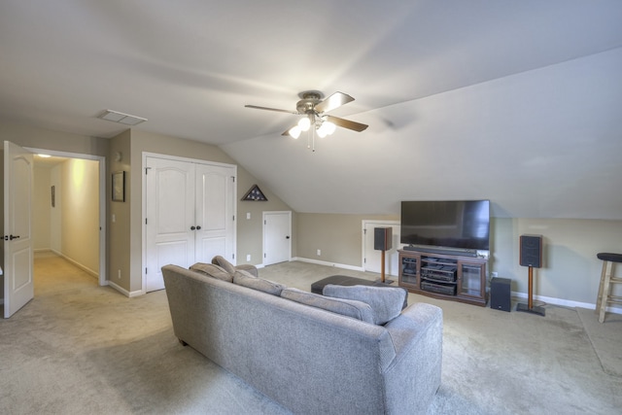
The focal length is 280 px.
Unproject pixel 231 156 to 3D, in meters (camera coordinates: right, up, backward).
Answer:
(-1.49, 0.95, -5.27)

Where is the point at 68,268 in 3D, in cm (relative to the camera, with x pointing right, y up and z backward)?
(-501, -127, -579)

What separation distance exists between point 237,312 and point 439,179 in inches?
128

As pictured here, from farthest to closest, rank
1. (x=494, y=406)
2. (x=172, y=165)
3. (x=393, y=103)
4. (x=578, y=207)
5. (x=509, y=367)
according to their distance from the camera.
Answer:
(x=172, y=165) → (x=578, y=207) → (x=393, y=103) → (x=509, y=367) → (x=494, y=406)

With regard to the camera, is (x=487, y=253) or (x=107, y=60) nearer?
(x=107, y=60)

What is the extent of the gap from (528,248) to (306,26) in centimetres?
372

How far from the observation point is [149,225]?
4.22m

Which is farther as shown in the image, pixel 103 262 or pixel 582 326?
pixel 103 262

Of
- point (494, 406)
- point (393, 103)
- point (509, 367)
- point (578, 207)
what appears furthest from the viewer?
point (578, 207)

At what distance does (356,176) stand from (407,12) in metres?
2.97

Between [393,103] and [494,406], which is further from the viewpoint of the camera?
[393,103]

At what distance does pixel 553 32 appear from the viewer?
1.79 metres

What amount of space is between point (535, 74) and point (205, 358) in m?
3.71

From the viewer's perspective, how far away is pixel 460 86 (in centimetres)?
258

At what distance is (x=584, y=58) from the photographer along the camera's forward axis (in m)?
2.12

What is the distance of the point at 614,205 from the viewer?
10.9 feet

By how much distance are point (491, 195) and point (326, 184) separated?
8.31 feet

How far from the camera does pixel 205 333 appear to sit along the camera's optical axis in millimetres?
2324

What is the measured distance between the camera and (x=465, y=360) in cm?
247

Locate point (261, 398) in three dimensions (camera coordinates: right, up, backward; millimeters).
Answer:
(-344, -1341, -1962)

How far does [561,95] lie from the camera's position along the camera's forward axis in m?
2.44

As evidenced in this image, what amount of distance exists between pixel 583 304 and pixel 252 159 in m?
5.33

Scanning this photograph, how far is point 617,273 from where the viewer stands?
139 inches
